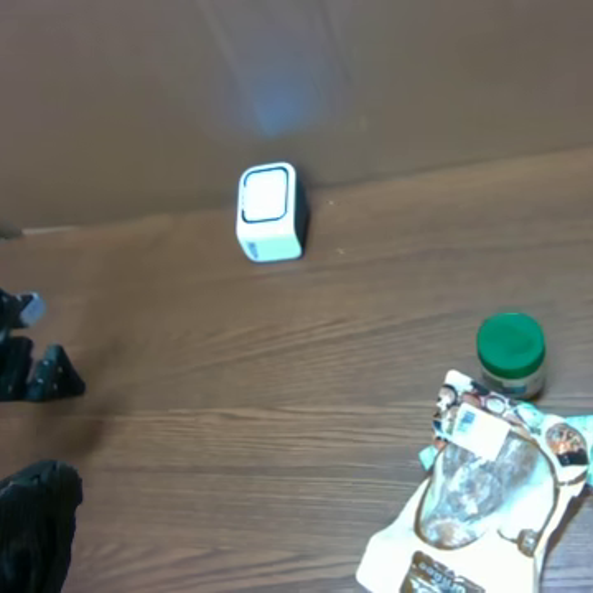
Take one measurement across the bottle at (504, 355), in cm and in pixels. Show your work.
True size ≈ 6.2 cm
Opposite edges: (478, 355), (544, 355)
Size in pixels = 544 − 478 = 66 px
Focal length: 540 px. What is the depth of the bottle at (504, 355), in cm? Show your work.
Depth = focal length × true size ÷ size in pixels = 540 × 6.2 ÷ 66 = 50.7 cm
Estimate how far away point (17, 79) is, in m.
0.770
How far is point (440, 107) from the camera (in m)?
0.729
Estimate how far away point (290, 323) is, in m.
0.728
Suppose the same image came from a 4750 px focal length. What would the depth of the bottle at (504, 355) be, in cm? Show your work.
Depth = focal length × true size ÷ size in pixels = 4750 × 6.2 ÷ 66 = 446.2 cm
